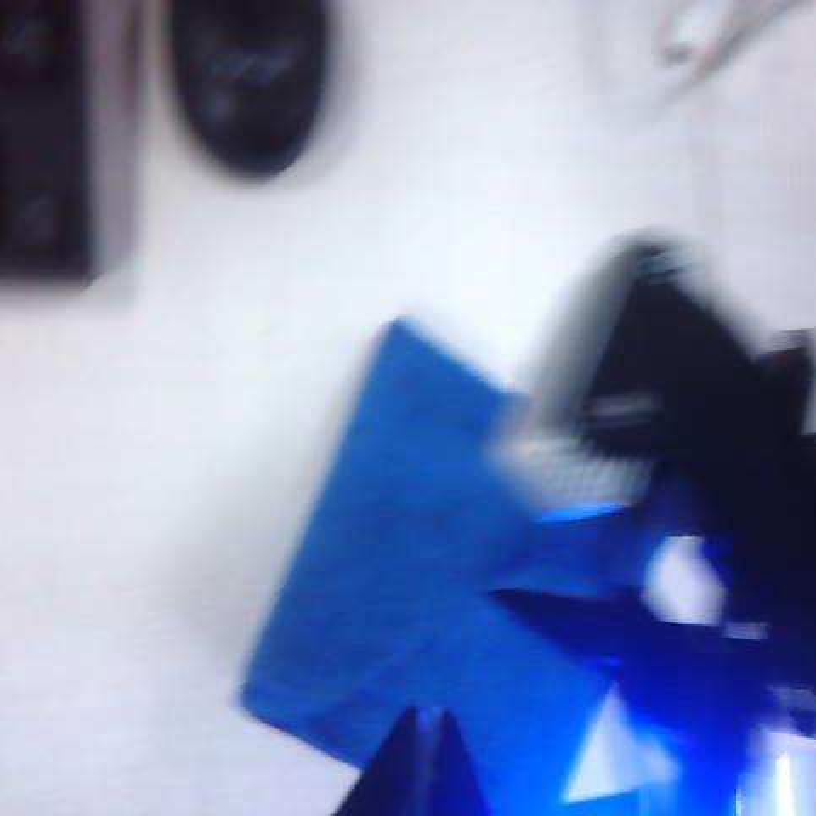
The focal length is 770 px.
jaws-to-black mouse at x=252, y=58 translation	3.3 in to the left / 2.1 in up / 9.6 in forward
